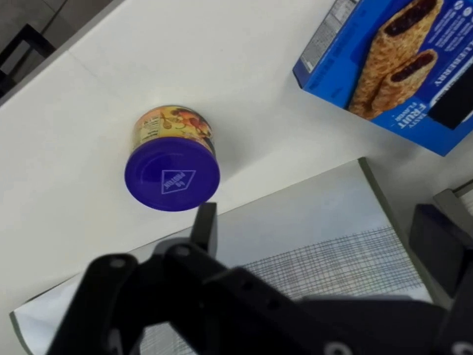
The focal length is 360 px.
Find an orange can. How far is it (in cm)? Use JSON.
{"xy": [173, 148], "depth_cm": 31.7}
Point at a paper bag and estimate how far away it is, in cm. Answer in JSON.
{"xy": [301, 221], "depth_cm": 40.1}
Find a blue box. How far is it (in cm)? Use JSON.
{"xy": [420, 73], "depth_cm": 31.5}
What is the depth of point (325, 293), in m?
0.34
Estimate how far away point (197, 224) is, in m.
0.14
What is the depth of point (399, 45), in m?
0.30
